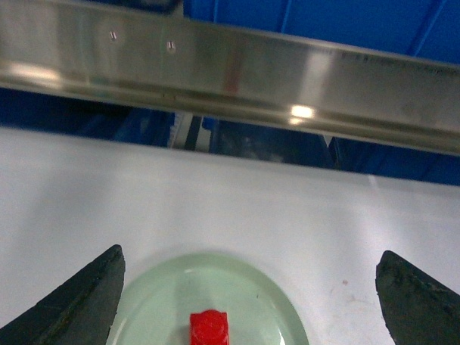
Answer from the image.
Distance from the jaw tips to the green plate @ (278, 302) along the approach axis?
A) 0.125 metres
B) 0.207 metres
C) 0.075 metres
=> A)
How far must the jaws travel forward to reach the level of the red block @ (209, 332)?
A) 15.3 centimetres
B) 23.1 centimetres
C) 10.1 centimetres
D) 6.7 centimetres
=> D)
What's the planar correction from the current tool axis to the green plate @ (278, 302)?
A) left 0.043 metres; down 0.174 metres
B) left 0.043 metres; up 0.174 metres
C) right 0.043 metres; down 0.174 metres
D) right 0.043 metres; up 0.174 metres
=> C)
